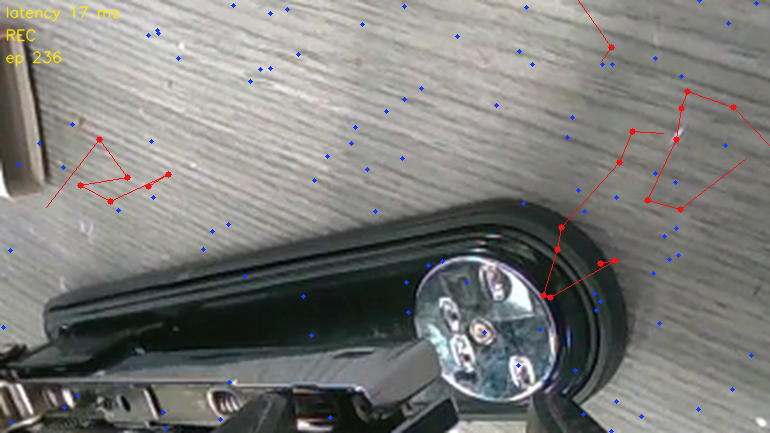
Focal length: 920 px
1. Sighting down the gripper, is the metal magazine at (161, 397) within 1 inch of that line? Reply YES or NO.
NO
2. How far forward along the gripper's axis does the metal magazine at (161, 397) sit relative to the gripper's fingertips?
0.9 inches
